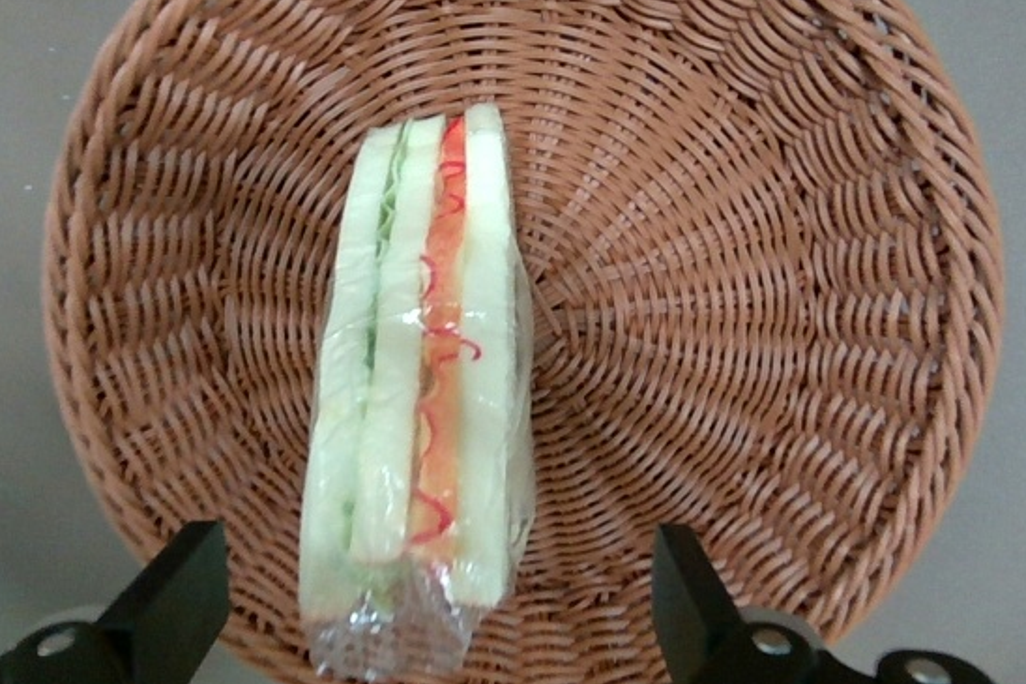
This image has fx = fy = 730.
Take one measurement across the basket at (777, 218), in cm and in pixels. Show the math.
True size ≈ 29.2 cm
Opposite edges: (42, 292), (1002, 292)
Apparent size = 1002 − 42 = 960 px
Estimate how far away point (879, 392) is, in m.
0.235
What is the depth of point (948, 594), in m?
0.289
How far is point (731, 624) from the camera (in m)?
0.112
